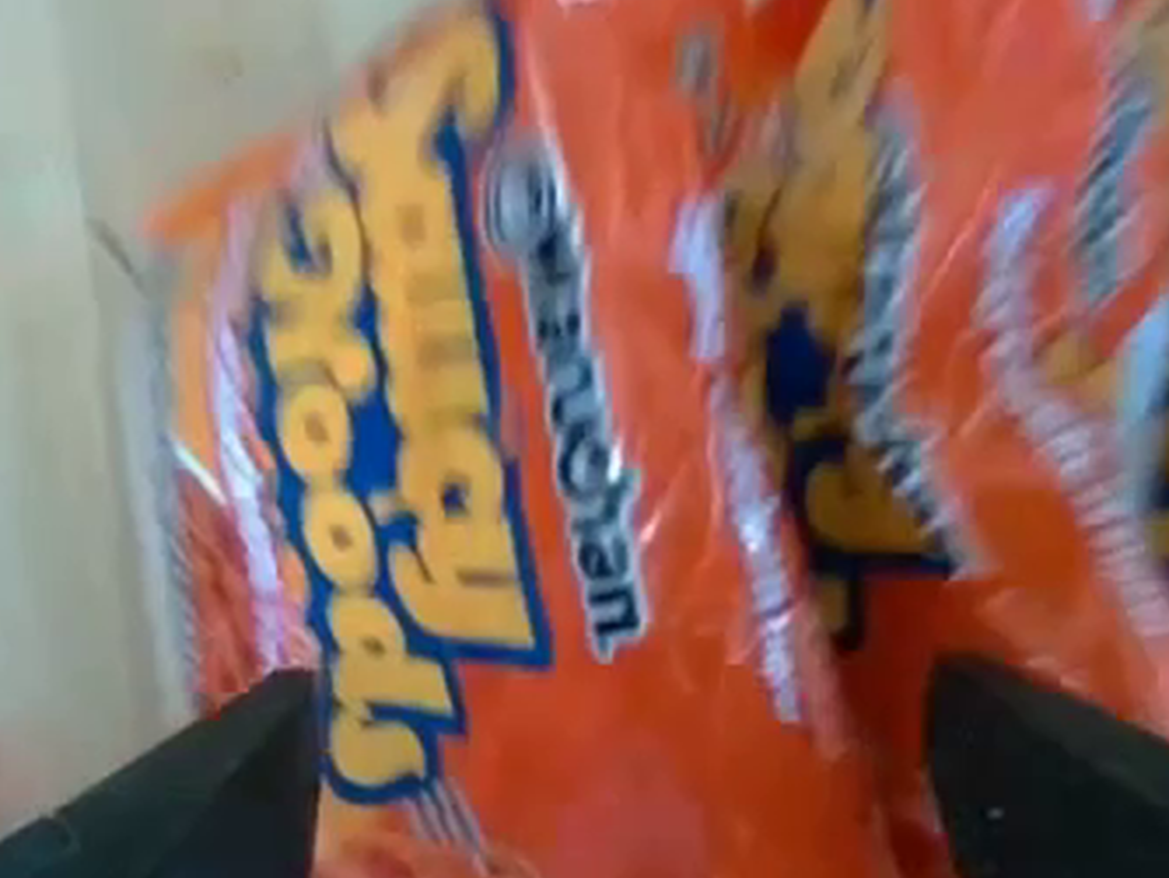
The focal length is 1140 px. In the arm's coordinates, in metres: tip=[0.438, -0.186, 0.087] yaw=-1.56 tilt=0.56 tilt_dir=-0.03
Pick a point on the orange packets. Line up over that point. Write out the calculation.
Orange packets: pixel (572, 575)
Spot straight below the gripper: (605, 731)
Error right in the image ≈ -0.004 m
Error up in the image ≈ 0.015 m
Image right, in the arm's axes = (cos(yaw), sin(yaw)) = (cos(-1.56), sin(-1.56)) = (0.011, -1.000)
Image up, in the arm's axes = (-sin(yaw), cos(yaw)) = (1.000, 0.011)
Move = error right · image right + error up · image up = -0.004 · (0.011, -1.000) + 0.015 · (1.000, 0.011) = (0.015, 0.004) m
Target = tip + move = (0.438, -0.186) + (0.015, 0.004) = (0.453, -0.182) m
Length of the move = √(0.015² + 0.004²) = 0.016 m
Lined up already (within 0.02 m)? 0.016 < 0.02, so yes
